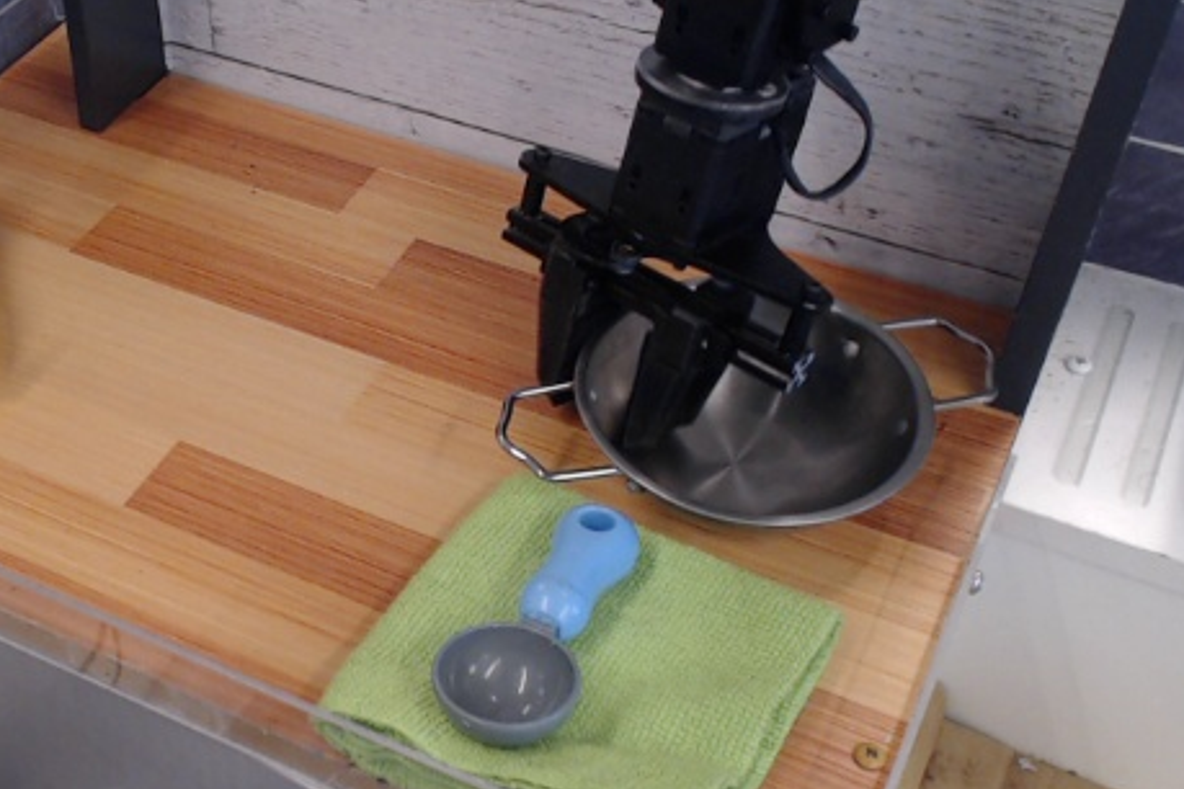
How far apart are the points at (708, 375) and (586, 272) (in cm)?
4.8
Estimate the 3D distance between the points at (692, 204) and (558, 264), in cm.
4.9
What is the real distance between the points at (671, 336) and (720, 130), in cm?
6.0
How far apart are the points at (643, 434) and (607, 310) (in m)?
0.043
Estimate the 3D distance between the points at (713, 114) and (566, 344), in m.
0.092
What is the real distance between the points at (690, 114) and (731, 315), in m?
0.059
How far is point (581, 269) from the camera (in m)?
0.449
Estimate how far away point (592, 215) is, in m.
0.459
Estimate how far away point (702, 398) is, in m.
0.464
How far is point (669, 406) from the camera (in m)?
0.446
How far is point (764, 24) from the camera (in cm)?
38.9
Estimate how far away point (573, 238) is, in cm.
45.3
